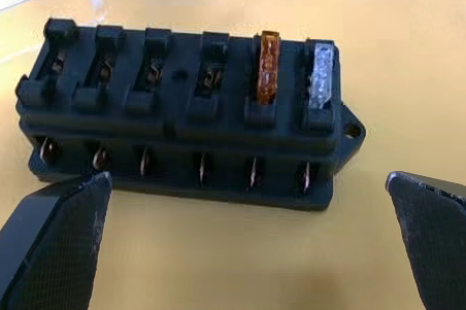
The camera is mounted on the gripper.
**How far is the grey fuse @ 320,88 from the black fuse box @ 155,107 in mm?**
45 mm

**What's the depth to the black fuse box @ 155,107 in mm?**
112 mm

**Can I get the width of the black fuse box @ 155,107 in mm?**
49 mm

**length the black fuse box @ 155,107 please
Measure in mm.**
104 mm

